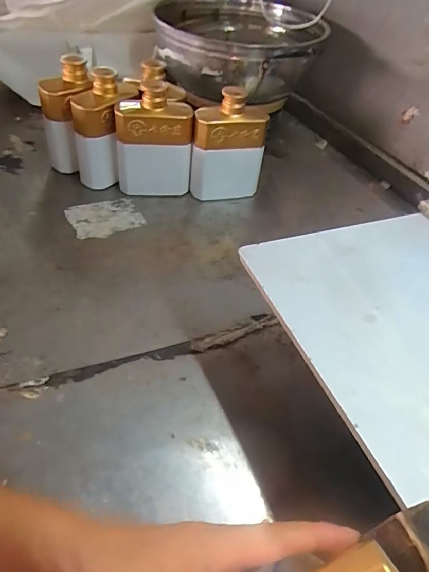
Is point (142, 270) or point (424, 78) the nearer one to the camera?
point (142, 270)

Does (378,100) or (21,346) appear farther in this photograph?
(378,100)

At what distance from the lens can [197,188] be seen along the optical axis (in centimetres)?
64.2

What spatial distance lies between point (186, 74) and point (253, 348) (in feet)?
1.525

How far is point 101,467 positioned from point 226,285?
26.7 centimetres

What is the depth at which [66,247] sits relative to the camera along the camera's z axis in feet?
1.804

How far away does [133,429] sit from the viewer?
37.5cm

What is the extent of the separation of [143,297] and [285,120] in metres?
0.456

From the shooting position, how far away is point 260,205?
644 mm

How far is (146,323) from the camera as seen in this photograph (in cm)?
46.9

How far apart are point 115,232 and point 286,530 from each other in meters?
0.463

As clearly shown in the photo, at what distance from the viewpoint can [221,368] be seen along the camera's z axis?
42.8 centimetres

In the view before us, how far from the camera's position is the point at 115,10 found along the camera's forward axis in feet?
2.278

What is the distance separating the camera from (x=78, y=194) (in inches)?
25.29

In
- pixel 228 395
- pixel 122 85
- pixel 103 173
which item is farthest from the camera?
pixel 103 173

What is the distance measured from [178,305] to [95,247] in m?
0.157

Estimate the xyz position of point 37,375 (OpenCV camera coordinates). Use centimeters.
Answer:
(-18.0, 9.1, 40.3)

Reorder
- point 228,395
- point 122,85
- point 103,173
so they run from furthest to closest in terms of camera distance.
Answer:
1. point 103,173
2. point 122,85
3. point 228,395

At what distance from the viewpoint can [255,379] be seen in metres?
0.421

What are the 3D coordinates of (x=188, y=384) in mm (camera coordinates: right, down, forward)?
(-28, 104, 418)

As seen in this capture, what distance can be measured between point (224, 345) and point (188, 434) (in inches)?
4.54

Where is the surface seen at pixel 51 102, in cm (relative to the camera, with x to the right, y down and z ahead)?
(-25.3, -28.4, 61.4)

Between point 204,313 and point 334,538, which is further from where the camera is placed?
point 204,313
